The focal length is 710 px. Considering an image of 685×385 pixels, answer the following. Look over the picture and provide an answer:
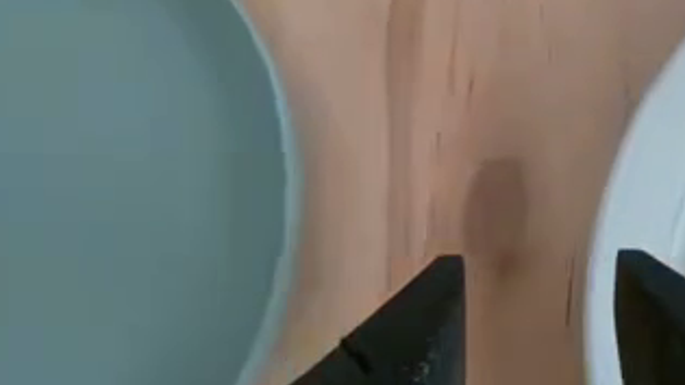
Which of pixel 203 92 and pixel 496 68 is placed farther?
pixel 203 92

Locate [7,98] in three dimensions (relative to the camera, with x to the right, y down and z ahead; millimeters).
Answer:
(-104, -30, 245)

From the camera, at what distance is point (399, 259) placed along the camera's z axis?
0.628ft

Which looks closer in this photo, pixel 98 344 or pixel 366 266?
pixel 366 266

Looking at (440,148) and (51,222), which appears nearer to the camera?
(440,148)

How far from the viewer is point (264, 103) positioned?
202mm

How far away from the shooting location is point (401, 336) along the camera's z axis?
75 millimetres

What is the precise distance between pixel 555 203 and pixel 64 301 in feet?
0.475

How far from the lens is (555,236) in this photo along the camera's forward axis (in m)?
0.177

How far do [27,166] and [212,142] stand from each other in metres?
0.063

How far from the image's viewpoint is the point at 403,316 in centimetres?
8.1

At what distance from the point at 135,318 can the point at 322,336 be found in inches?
2.17

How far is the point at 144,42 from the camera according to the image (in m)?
0.228

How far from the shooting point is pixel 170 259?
0.699 ft

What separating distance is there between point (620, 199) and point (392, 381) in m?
0.122

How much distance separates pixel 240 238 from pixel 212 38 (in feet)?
0.198

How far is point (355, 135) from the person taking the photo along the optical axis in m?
0.202

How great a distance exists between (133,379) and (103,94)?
8.6 cm

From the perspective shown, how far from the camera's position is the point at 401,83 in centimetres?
19.9

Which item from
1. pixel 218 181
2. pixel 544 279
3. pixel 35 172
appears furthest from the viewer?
pixel 35 172

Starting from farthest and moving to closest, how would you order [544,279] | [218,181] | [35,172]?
[35,172] → [218,181] → [544,279]

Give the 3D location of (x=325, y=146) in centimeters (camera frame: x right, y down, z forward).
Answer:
(-0.4, -1.3, 20.5)

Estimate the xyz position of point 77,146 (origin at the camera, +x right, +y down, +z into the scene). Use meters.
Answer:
(-0.079, -0.014, 0.232)
